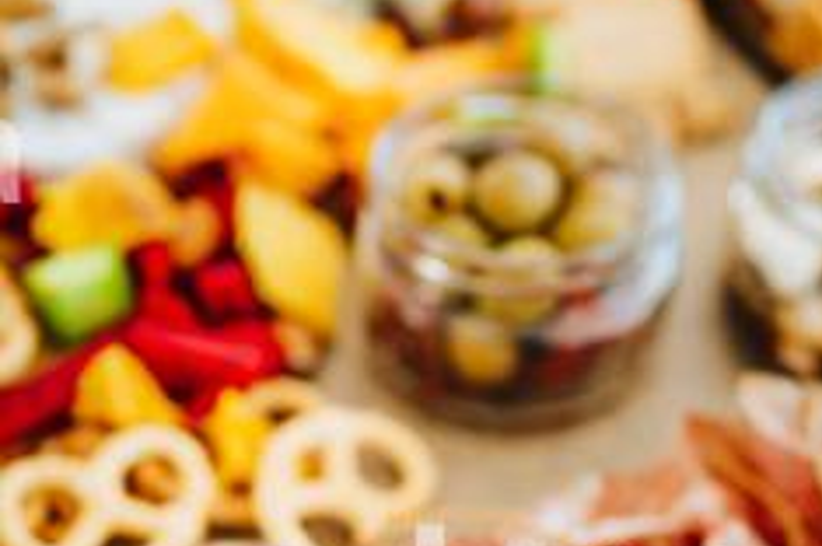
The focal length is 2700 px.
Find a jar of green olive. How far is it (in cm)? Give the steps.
Pixel: (515, 253)
Edges: (435, 411), (596, 103)
Size in pixels = sqrt((596 - 435)^2 + (411 - 103)^2) = 348 px
True size: about 7.7 cm
Depth = focal length * true size / size in pixels = 2700 * 7.7 / 348 = 59.7 cm
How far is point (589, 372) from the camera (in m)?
0.608
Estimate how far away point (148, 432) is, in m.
0.572
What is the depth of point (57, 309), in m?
0.598
